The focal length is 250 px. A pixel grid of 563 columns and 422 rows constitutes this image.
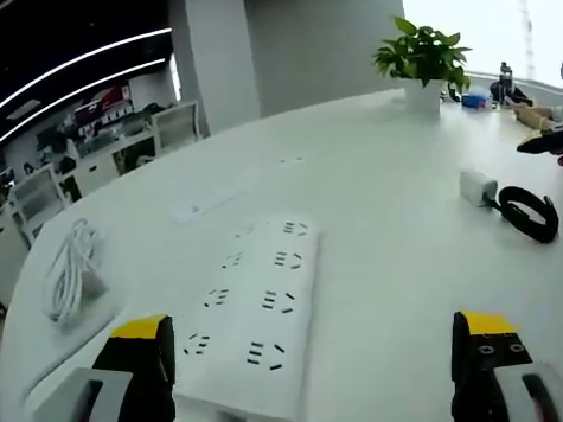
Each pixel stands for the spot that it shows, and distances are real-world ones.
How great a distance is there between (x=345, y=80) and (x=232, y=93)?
1343 mm

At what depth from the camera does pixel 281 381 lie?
5.01 inches

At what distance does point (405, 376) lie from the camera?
4.90 inches

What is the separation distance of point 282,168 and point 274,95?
331.2 centimetres

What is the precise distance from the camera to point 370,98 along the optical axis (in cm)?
111.3

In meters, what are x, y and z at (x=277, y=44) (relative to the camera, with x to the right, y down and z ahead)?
(-0.103, -2.227, 2.846)

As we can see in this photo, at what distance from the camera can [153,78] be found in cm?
446.9

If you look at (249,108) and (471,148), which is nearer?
(471,148)

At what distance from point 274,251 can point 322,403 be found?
135 mm

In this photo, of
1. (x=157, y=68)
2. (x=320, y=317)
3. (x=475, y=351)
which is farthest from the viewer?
(x=157, y=68)

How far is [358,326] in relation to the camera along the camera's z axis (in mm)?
170

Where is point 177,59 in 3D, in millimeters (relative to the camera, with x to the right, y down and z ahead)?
(-1423, -1939, 2655)

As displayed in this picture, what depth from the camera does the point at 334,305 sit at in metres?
0.19

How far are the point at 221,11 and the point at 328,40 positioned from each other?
4.421ft

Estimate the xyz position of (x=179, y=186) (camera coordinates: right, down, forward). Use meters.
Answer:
(-0.220, -0.050, 0.508)

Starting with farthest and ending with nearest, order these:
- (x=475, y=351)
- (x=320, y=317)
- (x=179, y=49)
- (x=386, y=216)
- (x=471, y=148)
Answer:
(x=179, y=49) > (x=471, y=148) > (x=386, y=216) > (x=320, y=317) > (x=475, y=351)

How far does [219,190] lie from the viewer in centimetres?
44.5

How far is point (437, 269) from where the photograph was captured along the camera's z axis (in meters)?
0.19

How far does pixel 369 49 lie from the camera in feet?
6.62

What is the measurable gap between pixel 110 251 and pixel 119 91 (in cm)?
554.4

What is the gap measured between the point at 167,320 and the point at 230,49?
3.18 meters

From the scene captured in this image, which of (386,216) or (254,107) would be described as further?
(254,107)
